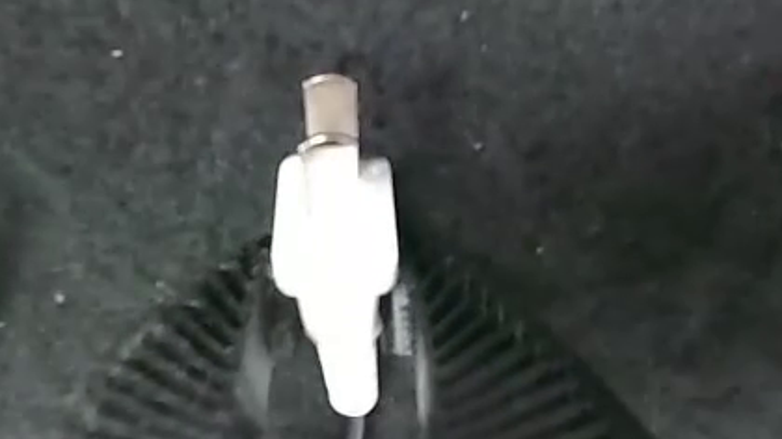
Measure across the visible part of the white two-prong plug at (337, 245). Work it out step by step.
True size ≈ 1.6 cm
Opposite edges: (272, 245), (397, 245)
Size in pixels = 397 - 272 = 125 px
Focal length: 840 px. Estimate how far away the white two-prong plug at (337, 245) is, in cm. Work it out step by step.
Depth = focal length × true size / size in pixels = 840 × 1.6 / 125 = 10.8 cm
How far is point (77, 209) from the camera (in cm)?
11.4
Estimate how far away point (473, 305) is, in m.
0.10
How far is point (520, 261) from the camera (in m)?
0.11
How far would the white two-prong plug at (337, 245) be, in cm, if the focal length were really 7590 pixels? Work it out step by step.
Depth = focal length × true size / size in pixels = 7590 × 1.6 / 125 = 97.2 cm
